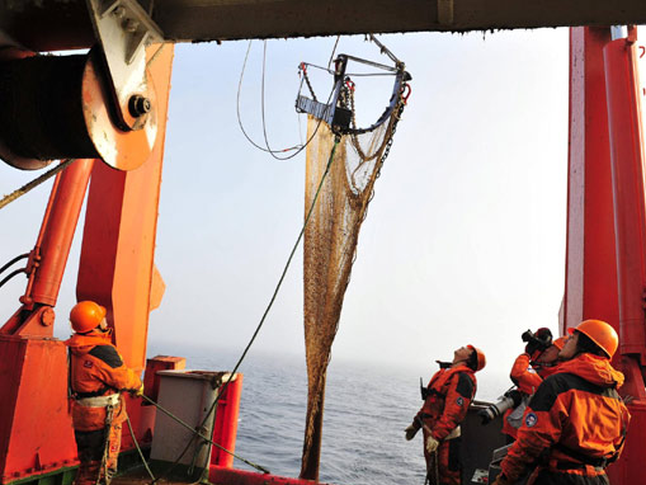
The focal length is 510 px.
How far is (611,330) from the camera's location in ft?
10.9

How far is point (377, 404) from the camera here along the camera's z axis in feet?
134

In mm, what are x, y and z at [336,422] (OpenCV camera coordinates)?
(804, 10452, 29414)

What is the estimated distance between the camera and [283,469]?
16934mm

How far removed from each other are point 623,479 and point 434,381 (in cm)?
207

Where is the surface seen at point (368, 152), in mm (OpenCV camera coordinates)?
(627, -1231, 6967)

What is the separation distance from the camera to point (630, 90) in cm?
512

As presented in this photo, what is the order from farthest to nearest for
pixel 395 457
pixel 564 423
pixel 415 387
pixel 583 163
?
pixel 415 387
pixel 395 457
pixel 583 163
pixel 564 423

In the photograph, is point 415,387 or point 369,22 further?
point 415,387

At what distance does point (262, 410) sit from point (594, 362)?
2927 centimetres

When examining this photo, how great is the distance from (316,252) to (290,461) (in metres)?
14.1

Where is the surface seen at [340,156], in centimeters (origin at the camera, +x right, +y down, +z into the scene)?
(24, -117, 691)

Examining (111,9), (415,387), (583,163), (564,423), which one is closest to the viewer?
(111,9)

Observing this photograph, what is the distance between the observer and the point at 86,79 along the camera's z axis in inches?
80.5

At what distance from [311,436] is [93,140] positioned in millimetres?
4794

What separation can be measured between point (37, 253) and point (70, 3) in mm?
3420

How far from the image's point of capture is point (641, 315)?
452cm

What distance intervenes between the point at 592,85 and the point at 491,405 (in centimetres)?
394

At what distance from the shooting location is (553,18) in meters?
2.07

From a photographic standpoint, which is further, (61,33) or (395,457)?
(395,457)

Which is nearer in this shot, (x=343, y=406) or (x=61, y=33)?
(x=61, y=33)

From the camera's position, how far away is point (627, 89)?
202 inches

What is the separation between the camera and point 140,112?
2269 millimetres
